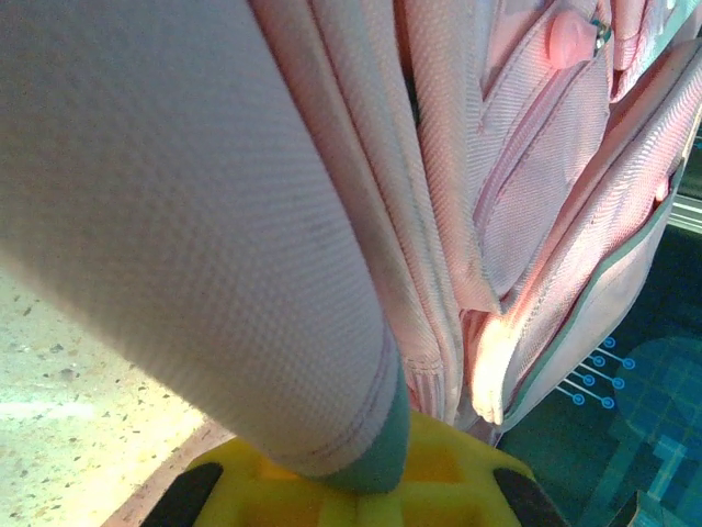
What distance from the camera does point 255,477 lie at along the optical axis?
6.0cm

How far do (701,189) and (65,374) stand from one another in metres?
0.860

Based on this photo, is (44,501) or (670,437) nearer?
(44,501)

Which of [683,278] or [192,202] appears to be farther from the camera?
[683,278]

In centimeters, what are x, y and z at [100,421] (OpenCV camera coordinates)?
(-8.1, 5.1, 13.6)

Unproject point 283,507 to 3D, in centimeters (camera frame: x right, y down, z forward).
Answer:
(-0.9, 3.4, 5.9)

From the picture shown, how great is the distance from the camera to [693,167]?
2.086 ft

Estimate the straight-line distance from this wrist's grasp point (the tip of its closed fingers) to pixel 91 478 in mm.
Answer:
108

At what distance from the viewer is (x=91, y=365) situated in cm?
12.6

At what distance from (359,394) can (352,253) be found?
0.068 ft

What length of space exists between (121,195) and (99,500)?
153 mm

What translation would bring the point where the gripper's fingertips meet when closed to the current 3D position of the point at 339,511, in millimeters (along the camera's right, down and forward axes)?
(-3, -3, -40)

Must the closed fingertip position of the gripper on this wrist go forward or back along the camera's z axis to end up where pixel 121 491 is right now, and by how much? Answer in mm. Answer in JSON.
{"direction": "forward", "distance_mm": 61}

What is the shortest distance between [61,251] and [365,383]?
0.041 m

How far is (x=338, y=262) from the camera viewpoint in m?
0.062

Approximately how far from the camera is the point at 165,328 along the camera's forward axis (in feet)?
0.159

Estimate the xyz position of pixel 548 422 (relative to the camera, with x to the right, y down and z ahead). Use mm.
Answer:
(342, 275, 731)

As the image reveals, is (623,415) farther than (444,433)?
Yes

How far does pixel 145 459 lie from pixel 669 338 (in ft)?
2.627

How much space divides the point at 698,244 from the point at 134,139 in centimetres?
89.7

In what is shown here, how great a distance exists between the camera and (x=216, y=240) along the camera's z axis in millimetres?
49

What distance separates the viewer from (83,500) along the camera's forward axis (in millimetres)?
143

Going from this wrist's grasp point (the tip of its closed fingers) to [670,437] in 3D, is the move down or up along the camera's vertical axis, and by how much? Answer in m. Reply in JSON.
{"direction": "down", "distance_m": 0.235}

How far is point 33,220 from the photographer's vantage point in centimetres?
4.0

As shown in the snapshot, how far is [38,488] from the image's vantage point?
12.9 cm

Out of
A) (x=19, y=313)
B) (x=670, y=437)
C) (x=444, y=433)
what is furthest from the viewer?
(x=670, y=437)

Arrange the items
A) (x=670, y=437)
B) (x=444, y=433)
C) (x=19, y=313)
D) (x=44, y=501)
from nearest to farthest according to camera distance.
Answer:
(x=444, y=433)
(x=19, y=313)
(x=44, y=501)
(x=670, y=437)
